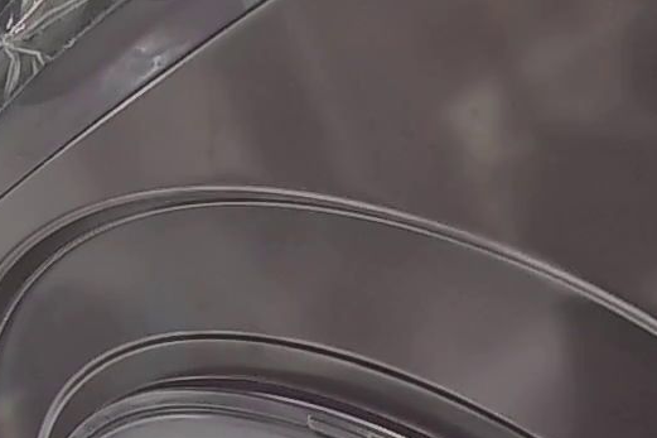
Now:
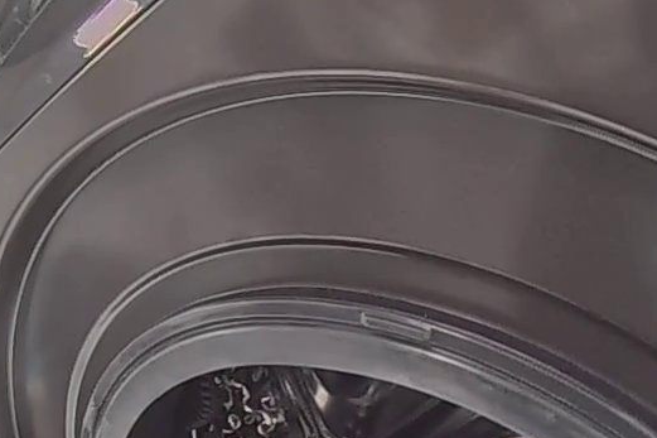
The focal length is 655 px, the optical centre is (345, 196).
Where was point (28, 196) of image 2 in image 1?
[0, 267]
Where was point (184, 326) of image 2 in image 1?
[143, 406]
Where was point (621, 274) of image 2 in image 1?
[553, 402]
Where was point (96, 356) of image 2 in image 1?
[61, 421]
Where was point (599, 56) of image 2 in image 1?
[537, 201]
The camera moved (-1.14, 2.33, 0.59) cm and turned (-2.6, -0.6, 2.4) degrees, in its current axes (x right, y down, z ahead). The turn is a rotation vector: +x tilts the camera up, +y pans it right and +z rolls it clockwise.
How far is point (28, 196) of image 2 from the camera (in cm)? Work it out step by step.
In image 1: (0, 267)
Lens distortion: too large to triangulate
Depth by eye ~ 24.1 cm
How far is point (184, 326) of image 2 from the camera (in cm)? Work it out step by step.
In image 1: (143, 406)
Lens distortion: too large to triangulate
Depth by eye ~ 22.2 cm
